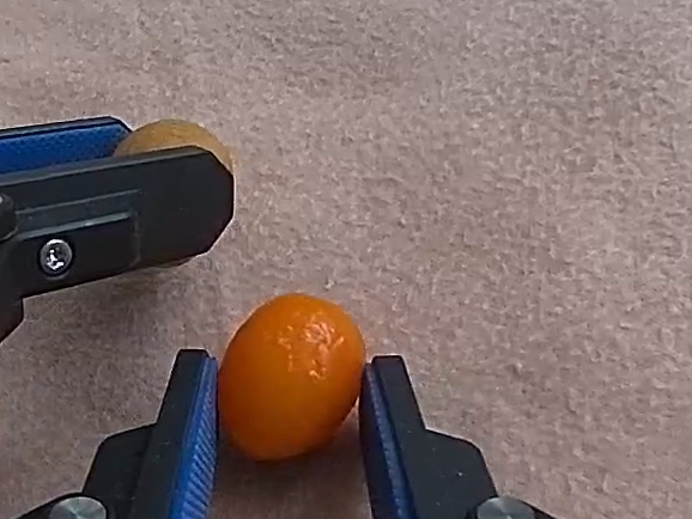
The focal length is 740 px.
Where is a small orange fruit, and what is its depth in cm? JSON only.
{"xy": [291, 377], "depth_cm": 11.4}
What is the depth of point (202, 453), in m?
0.101
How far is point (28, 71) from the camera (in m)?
0.206
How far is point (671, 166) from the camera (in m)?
0.140
